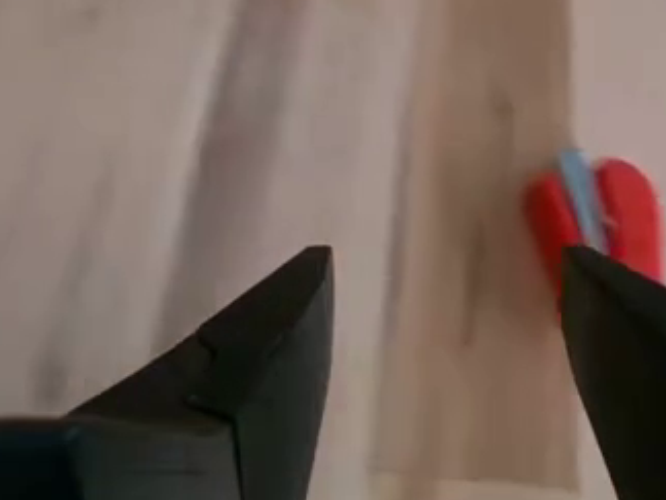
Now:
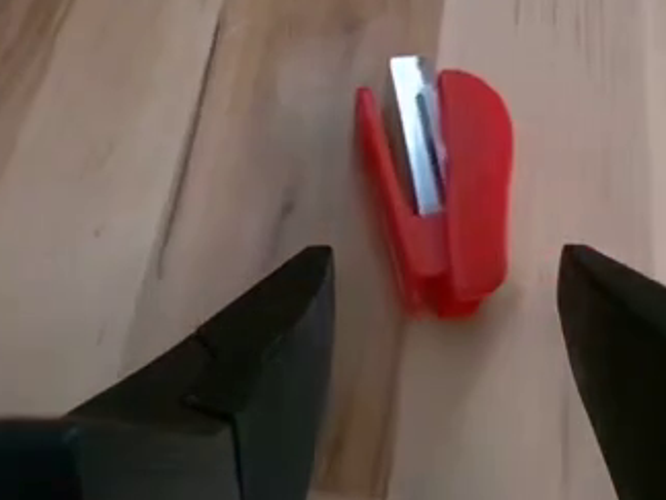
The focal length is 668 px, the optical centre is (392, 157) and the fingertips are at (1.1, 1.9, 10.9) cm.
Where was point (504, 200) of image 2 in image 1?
[658, 262]
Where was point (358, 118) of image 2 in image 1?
[527, 190]
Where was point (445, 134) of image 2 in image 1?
[611, 210]
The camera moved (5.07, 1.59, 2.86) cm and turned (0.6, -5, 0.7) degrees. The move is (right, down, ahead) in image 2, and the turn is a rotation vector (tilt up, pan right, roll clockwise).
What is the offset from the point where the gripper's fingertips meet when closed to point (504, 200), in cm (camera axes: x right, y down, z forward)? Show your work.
In image 1: (658, 262)
Lens distortion: small
Corrected for the turn = (658, 262) rotated by (-0.6, 5, -0.7) degrees = (730, 270)
Parallax in x = 730 - 504 = 226 px
Pixels from centre = 730 - 392 = 338 px
Depth = (focal length * move right - pixels from centre * move ahead) / parallax = (668 * 5.07 - 338 * 2.86) / 226 = (3386.76 - 966.68) / 226 = 2420.08 / 226 = 10.7 cm
Right of the camera = (x - centre x) * depth / focal length = (504 - 392) * 10.7 / 668 = 1.8 cm
Down from the camera = (y - centre y) * depth / focal length = (200 - 157) * 10.7 / 668 = 0.7 cm
From the fingertips = (right, down, depth) - fingertips = (1.8, 0.7, 10.7) - (1.1, 1.9, 10.9) = (0.7, -1.2, -0.2) cm
If I closed now, would that point be between the fingertips? maybe
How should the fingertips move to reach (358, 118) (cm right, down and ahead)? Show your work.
In image 1: (527, 190)
Lens distortion: small
Corrected for the turn = (527, 190) rotated by (-0.6, 5, -0.7) degrees = (589, 196)
Parallax in x = 589 - 358 = 231 px
Pixels from centre = 589 - 392 = 197 px
Depth = (focal length * move right - pixels from centre * move ahead) / parallax = (668 * 5.07 - 197 * 2.86) / 231 = (3386.76 - 563.42) / 231 = 2823.34 / 231 = 12.2 cm
Right of the camera = (x - centre x) * depth / focal length = (358 - 392) * 12.2 / 668 = -0.6 cm
Down from the camera = (y - centre y) * depth / focal length = (118 - 157) * 12.2 / 668 = -0.7 cm
From the fingertips = (right, down, depth) - fingertips = (-0.6, -0.7, 12.2) - (1.1, 1.9, 10.9) = (-1.7, -2.6, 1.3) cm
If I closed now, would that point be between the fingertips? no
